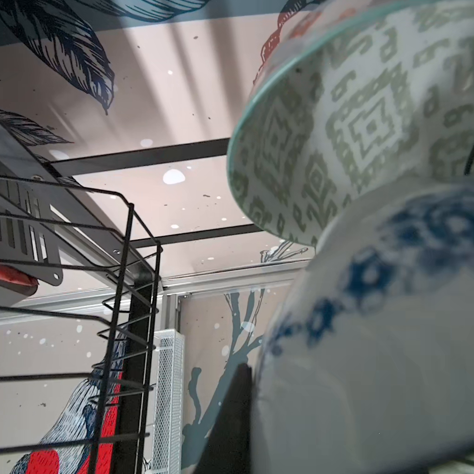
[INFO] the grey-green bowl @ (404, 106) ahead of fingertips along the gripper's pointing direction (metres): 0.086
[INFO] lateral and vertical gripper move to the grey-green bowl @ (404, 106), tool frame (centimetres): right 6.5, up 5.8
